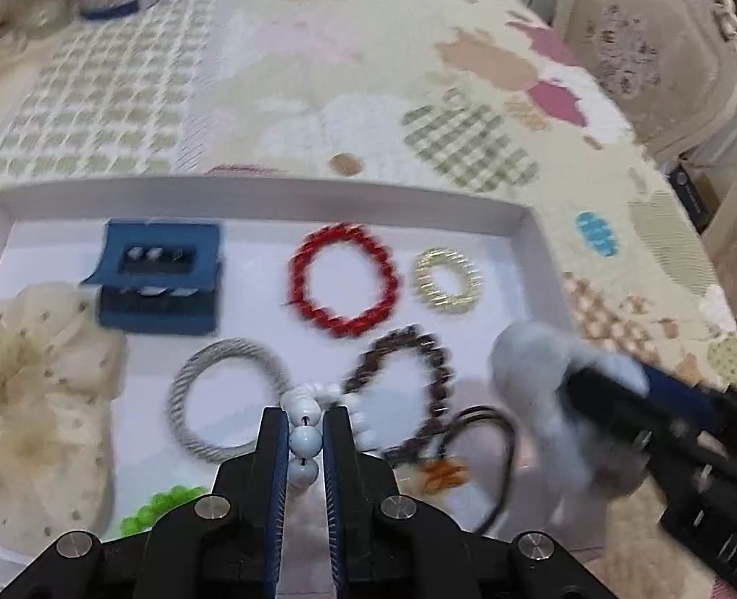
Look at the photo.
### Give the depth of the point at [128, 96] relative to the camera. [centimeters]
29.0 cm

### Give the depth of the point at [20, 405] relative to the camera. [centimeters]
14.8 cm

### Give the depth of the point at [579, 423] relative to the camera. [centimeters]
14.8 cm

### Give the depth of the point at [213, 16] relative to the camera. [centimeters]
36.8 cm

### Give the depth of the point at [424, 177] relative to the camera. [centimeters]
30.6 cm

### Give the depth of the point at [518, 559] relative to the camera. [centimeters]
6.8 cm

